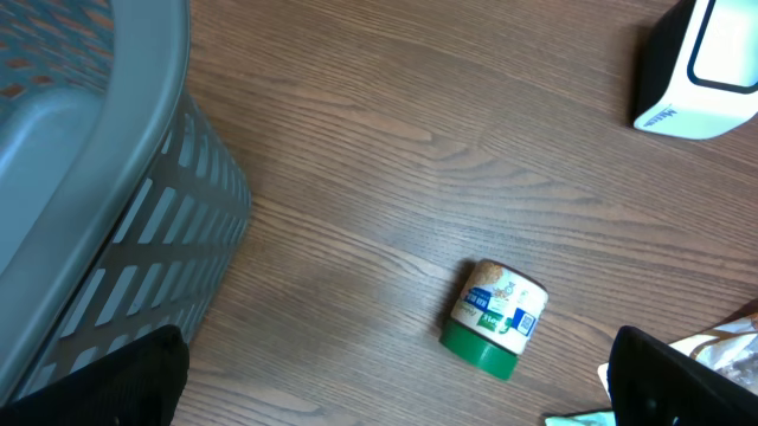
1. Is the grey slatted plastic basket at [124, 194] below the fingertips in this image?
no
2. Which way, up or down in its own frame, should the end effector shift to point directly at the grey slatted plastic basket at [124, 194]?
up
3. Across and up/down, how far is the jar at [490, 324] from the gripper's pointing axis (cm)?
8.8 cm right, 14.2 cm down
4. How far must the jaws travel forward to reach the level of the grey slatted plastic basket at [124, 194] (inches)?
around 0.8 in
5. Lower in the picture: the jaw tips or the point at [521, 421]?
the point at [521, 421]
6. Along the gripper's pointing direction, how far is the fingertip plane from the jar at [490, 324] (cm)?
around 16.6 cm
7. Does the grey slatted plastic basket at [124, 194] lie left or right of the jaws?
left
